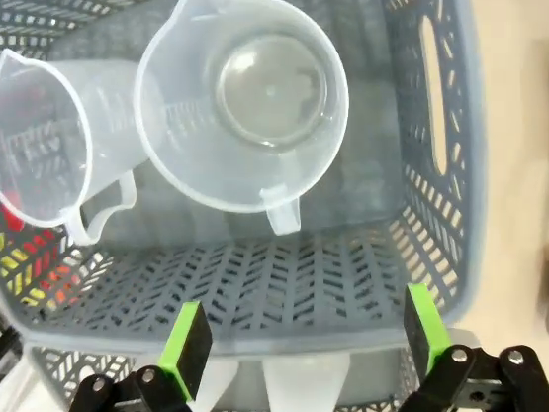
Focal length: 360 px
Operator: i need the depth for the surface at (422, 146)
Give it in millimeters. No need to be exact.
Robot: The camera sees the surface at (422, 146) at a depth of 209 millimeters.
Operator: How far does the surface at (486, 388) lie from the point of view of this shot? Give it in millimeters. No need to be exact.
Robot: From the lens, the surface at (486, 388) is about 80 millimeters away.
Operator: Can you measure the surface at (45, 221) to the surface at (422, 146)? Give it in millimeters. No need to be exact.
Robot: From the surface at (45, 221) to the surface at (422, 146) it is 233 millimeters.
Operator: Does the surface at (289, 340) lie farther from the camera than the surface at (296, 72)? Reply YES or NO.
Robot: NO
Operator: Let me know the depth of the surface at (45, 221). Give it in millimeters. No need to be exact.
Robot: Looking through the camera, the surface at (45, 221) is about 181 millimeters away.
